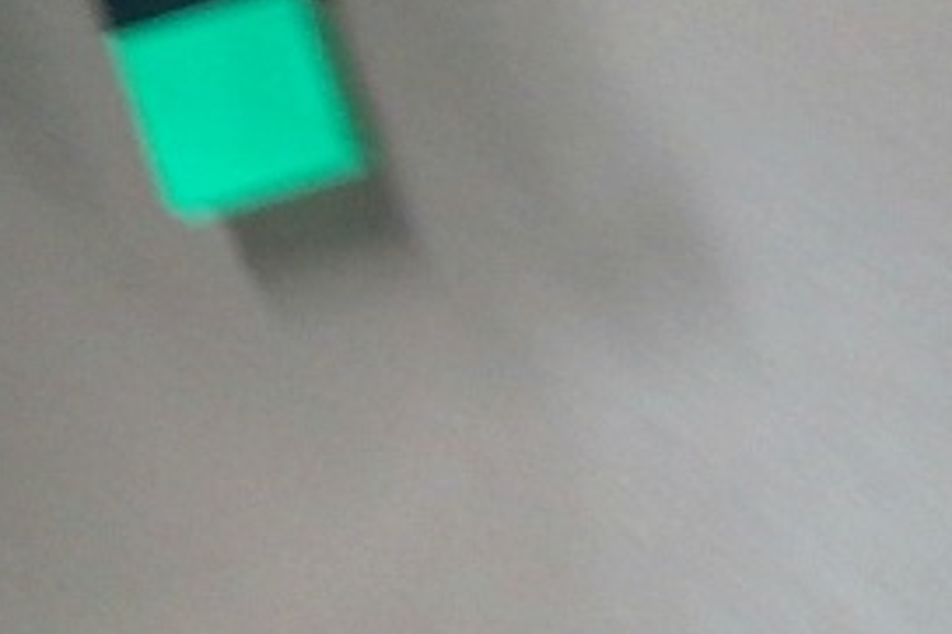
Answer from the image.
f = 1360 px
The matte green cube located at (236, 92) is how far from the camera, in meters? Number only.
0.244

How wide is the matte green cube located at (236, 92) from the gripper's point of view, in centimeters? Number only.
3.7

